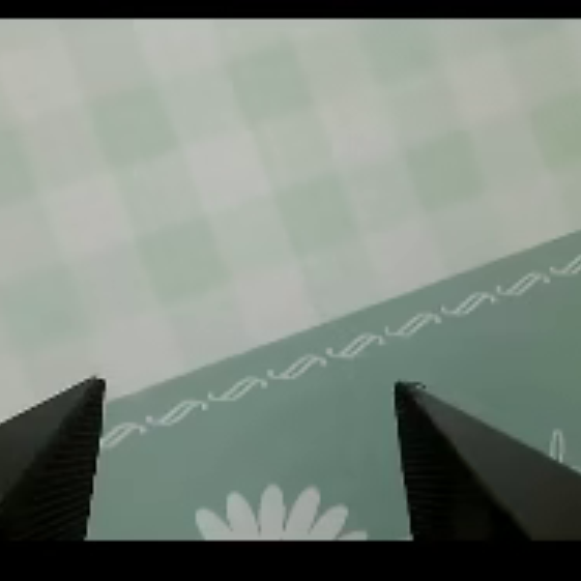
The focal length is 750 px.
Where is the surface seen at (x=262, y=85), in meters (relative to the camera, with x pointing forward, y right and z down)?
(0.400, -0.015, -0.110)

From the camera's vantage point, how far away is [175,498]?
0.391 metres

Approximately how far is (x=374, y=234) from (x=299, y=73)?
3.80 inches

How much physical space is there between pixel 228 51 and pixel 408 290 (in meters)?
0.162

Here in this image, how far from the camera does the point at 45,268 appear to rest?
377 mm

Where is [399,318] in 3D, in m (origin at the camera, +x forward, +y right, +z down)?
(0.413, 0.060, 0.015)

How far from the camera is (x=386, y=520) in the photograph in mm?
412

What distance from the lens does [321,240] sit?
15.96 inches

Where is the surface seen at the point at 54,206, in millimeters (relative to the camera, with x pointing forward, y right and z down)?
(378, -121, -43)

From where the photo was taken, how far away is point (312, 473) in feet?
1.326

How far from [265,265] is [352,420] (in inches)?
3.82

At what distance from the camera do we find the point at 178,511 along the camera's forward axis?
391 mm

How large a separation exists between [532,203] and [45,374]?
284mm

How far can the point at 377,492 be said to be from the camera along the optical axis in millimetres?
411

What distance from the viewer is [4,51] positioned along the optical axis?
0.374m

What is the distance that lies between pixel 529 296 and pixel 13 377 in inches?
11.18

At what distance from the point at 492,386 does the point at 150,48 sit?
0.262 metres

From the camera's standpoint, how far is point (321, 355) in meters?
0.405
